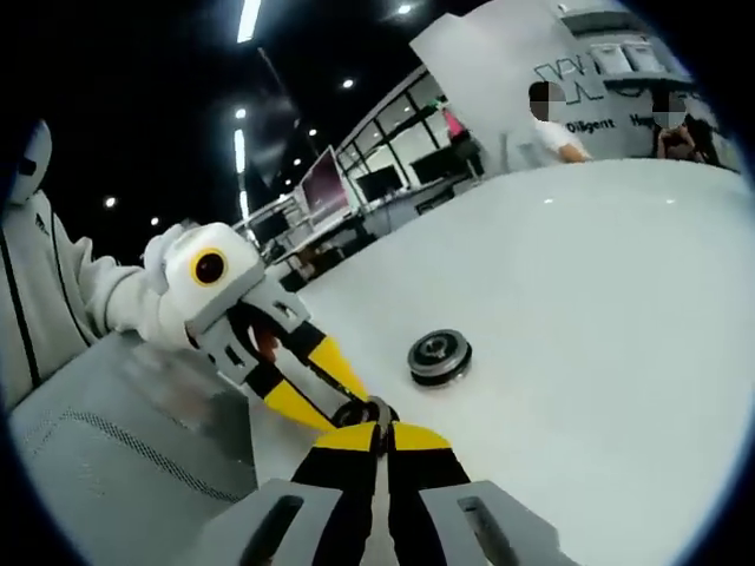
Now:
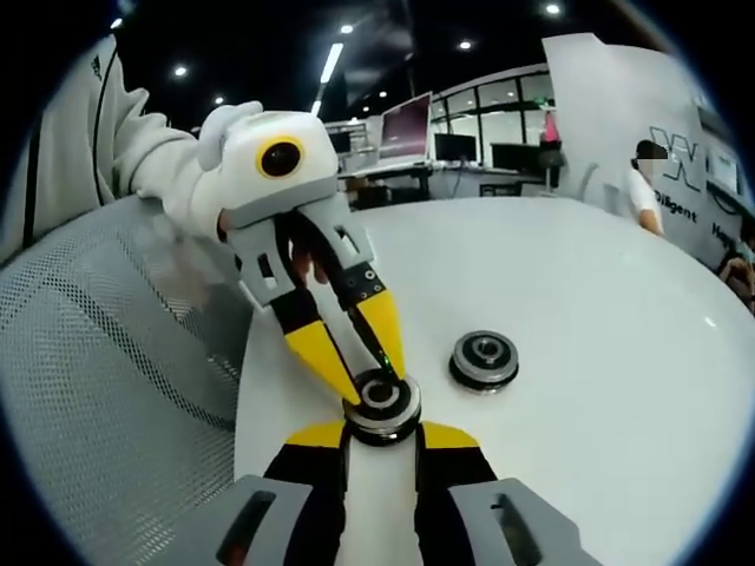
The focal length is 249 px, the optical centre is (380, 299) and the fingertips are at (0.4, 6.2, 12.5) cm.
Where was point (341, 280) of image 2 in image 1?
[291, 342]
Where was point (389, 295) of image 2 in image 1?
[331, 339]
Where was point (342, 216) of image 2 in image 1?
[275, 292]
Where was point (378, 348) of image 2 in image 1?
[336, 384]
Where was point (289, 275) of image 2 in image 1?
[252, 354]
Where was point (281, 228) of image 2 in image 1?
[234, 320]
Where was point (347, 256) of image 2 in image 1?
[289, 322]
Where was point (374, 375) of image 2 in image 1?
[346, 408]
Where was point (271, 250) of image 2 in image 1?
[232, 340]
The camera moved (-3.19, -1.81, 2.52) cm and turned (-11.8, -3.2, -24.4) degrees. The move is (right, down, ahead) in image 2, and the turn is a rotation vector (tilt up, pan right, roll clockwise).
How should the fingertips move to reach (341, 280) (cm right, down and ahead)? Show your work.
Same point in image 1: (291, 342)
Lens distortion: too large to triangulate
Depth ≈ 13.7 cm
Right of the camera = (x − centre x) × depth ÷ focal length = (341 − 380) × 13.7 ÷ 249 = -2.1 cm
Down from the camera = (y − centre y) × depth ÷ focal length = (280 − 299) × 13.7 ÷ 249 = -1.0 cm
Offset = (right, down, depth) − fingertips = (-2.1, -1.0, 13.7) − (0.4, 6.2, 12.5) = (-2.5, -7.2, 1.2) cm
If I closed now, would that point be between the fingertips? no
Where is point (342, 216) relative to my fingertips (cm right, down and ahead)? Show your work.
Same point in image 1: (275, 292)
Lens distortion: too large to triangulate
Depth ≈ 15.0 cm
Right of the camera ≈ -2.4 cm
Down from the camera ≈ -5.3 cm
Offset = (right, down, depth) − fingertips = (-2.4, -5.3, 15.0) − (0.4, 6.2, 12.5) = (-2.8, -11.5, 2.5) cm
If I closed now, would that point be between the fingertips? no
